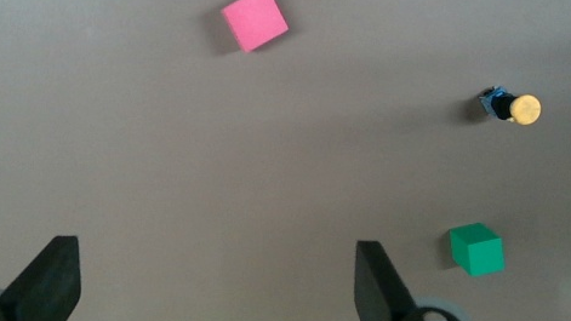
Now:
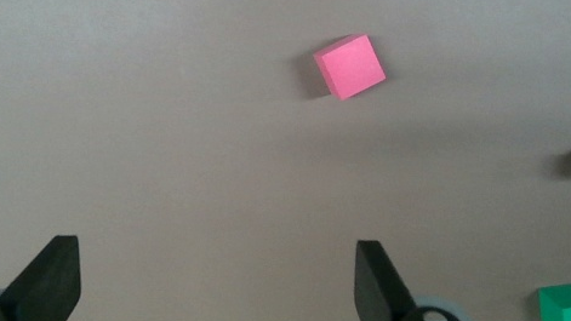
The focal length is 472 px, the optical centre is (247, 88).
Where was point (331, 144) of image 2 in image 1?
[244, 100]
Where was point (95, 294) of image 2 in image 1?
[13, 265]
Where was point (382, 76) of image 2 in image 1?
[285, 28]
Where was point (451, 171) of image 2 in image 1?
[362, 121]
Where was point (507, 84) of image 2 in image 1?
[412, 33]
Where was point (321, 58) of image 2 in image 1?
[227, 14]
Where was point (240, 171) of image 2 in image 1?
[154, 131]
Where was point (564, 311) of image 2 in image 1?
[469, 247]
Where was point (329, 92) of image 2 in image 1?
[236, 47]
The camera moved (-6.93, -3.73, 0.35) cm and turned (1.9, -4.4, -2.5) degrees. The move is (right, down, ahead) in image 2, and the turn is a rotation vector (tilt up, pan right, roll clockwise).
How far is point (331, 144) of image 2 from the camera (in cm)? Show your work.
In image 1: (244, 100)
Lens distortion: small
Without the rotation = (244, 100) rotated by (-1.9, 4.4, 2.5) degrees = (279, 116)
Disparity in x = 279 - 331 = -52 px
Pixels from centre = 279 - 247 = 32 px
Depth = (focal length · move right - pixels from centre · move ahead) / disparity = (472 · (-6.93) - 32 · 0.35) / (-52) = (-3270.96 - 11.2) / (-52) = -3282.16 / (-52) = 63.1 cm
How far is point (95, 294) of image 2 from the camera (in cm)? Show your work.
In image 1: (13, 265)
Lens distortion: small
Without the rotation = (13, 265) rotated by (-1.9, 4.4, 2.5) degrees = (46, 267)
Disparity in x = 46 - 95 = -49 px
Pixels from centre = 46 - 247 = -201 px
Depth = (focal length · move right - pixels from centre · move ahead) / disparity = (472 · (-6.93) - (-201) · 0.35) / (-49) = (-3270.96 - (-70.35)) / (-49) = -3200.61 / (-49) = 65.3 cm
